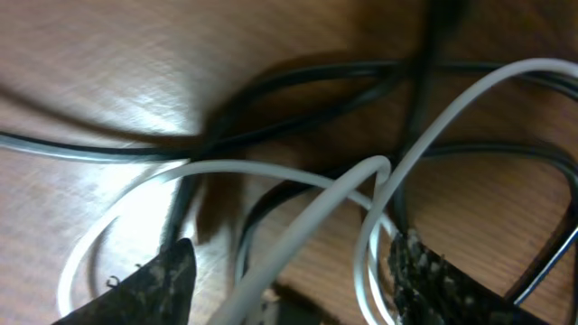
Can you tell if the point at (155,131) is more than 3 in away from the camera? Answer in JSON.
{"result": true}
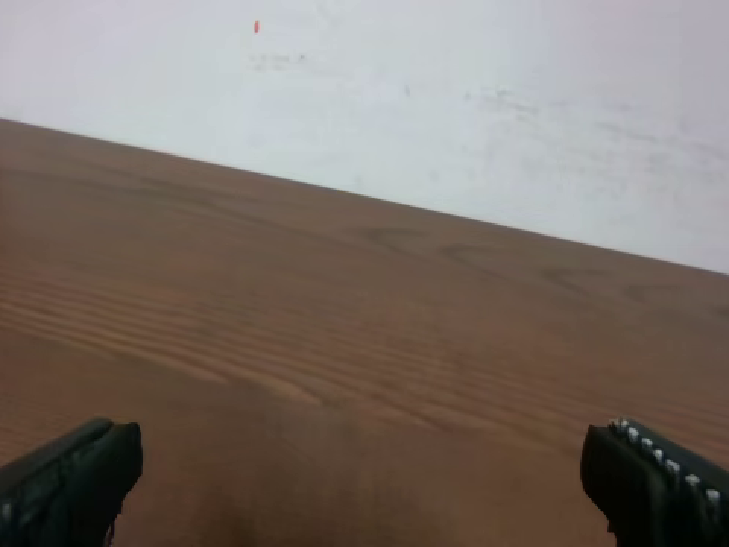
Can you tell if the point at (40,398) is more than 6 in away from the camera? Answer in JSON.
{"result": true}
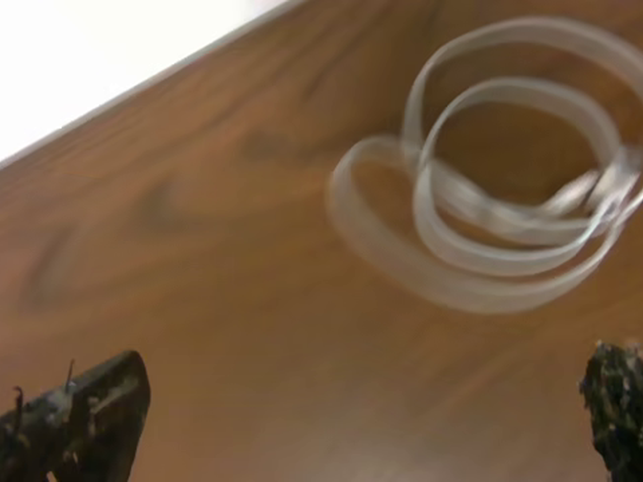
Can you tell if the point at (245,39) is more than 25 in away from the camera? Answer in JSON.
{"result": false}
